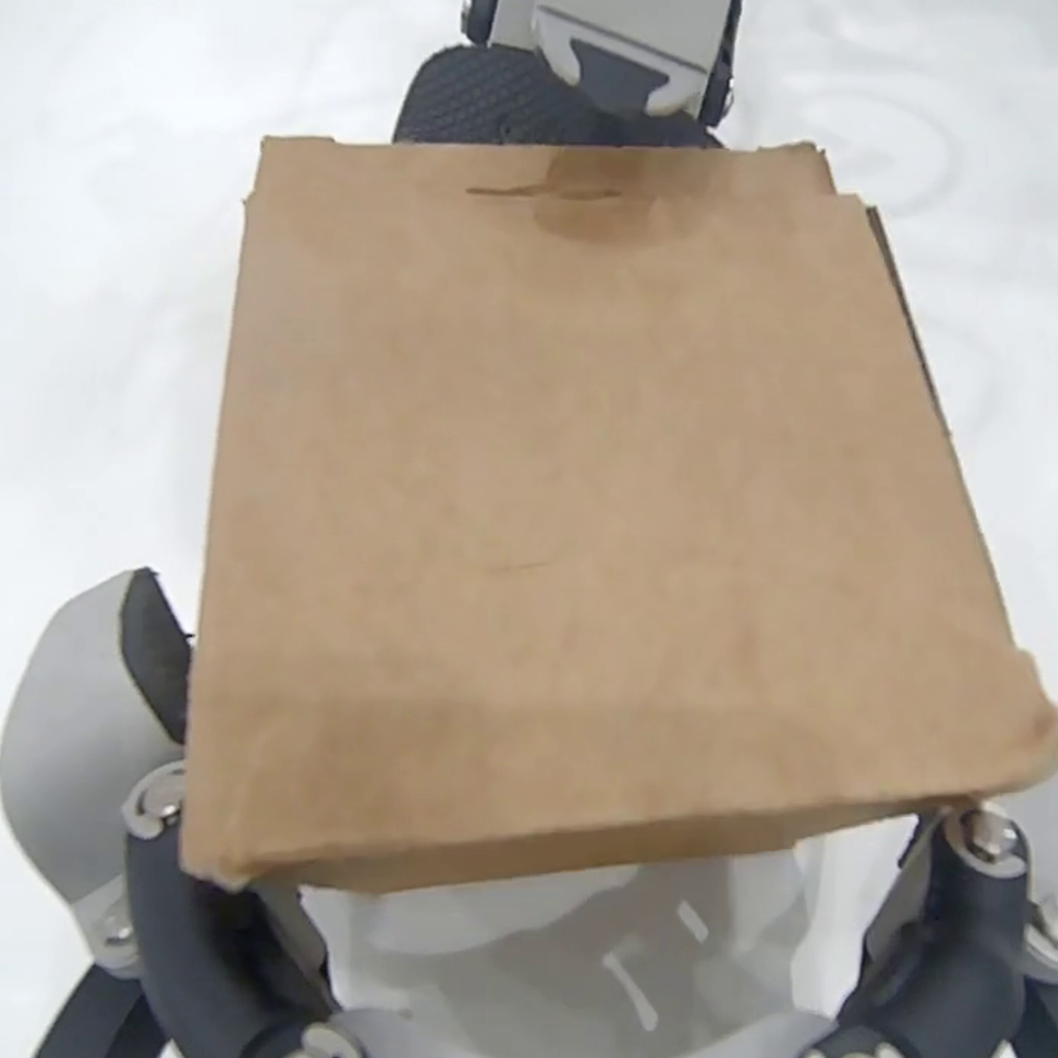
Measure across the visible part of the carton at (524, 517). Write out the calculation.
Actual size: about 8.5 cm
Endpoints: (210, 513), (977, 523)
Size in pixels = sqrt((977 - 210)^2 + (523 - 513)^2) = 767 px
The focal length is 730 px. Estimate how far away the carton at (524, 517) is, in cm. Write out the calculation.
Distance from the camera = focal length * actual size / size in pixels = 730 * 8.5 / 767 = 8.1 cm
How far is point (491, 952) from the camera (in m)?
0.130
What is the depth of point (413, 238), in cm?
9.3
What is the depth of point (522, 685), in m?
0.070
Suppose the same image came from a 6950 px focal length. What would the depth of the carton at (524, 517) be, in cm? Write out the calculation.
Distance from the camera = focal length * actual size / size in pixels = 6950 * 8.5 / 767 = 77.0 cm
